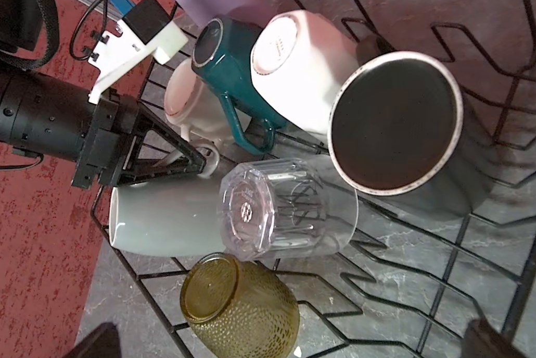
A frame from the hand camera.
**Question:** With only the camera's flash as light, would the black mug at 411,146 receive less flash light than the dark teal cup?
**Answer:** no

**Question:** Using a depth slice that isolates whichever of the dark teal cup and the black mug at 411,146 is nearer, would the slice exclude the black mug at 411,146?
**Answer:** no

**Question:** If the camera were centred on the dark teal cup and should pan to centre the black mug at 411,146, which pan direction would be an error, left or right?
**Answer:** left

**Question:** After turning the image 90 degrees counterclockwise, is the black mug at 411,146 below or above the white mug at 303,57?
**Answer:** above

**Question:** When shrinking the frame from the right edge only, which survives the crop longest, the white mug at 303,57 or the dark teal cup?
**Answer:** the dark teal cup

